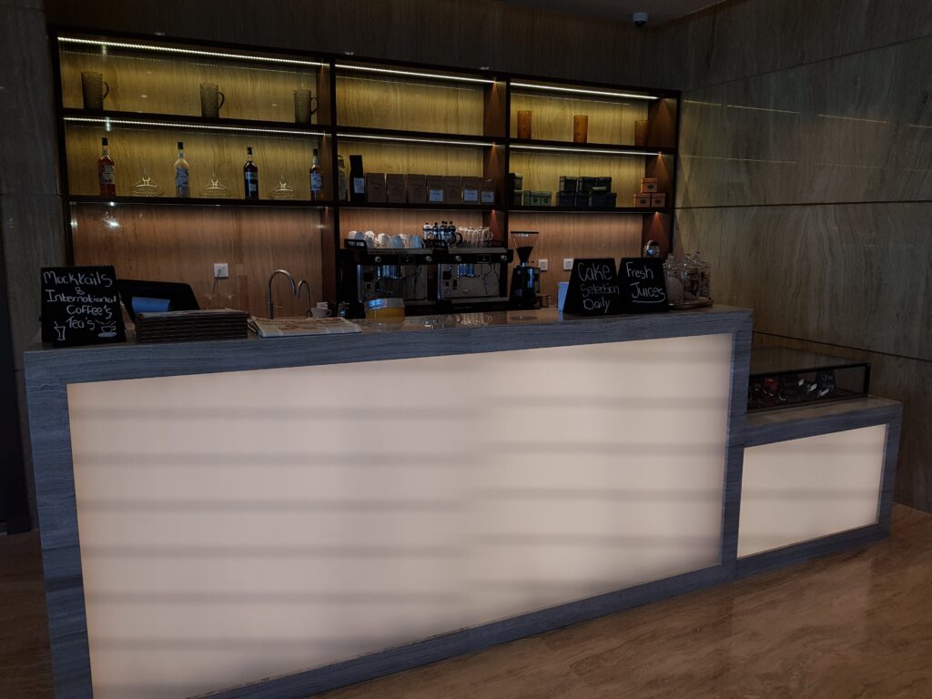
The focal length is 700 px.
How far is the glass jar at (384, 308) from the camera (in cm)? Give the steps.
Edges: (364, 309), (404, 309)
Physical span ≈ 14.1 cm
Span in the image = 404 - 364 = 40 px
Depth = focal length · physical span / span in the image = 700 · 14.1 / 40 = 246.8 cm
